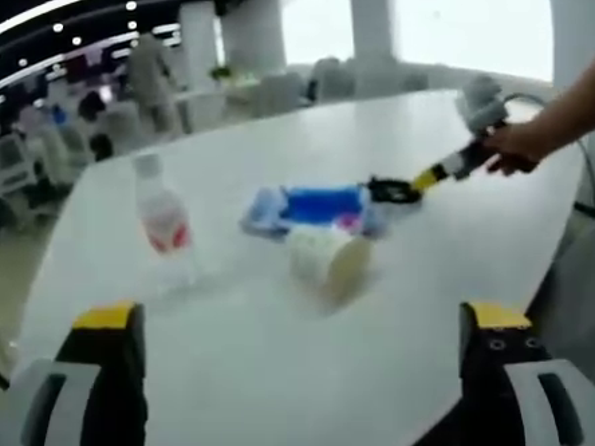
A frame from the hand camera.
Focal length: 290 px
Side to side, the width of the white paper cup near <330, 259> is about 9 cm.
